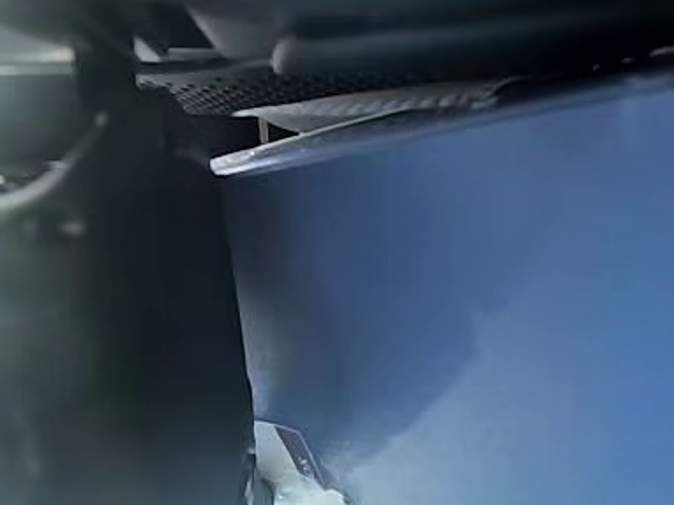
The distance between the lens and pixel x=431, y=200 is 3 in.
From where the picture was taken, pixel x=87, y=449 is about 2 in away.
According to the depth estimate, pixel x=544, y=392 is 3 in from the camera.
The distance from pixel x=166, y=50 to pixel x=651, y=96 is 2 in.
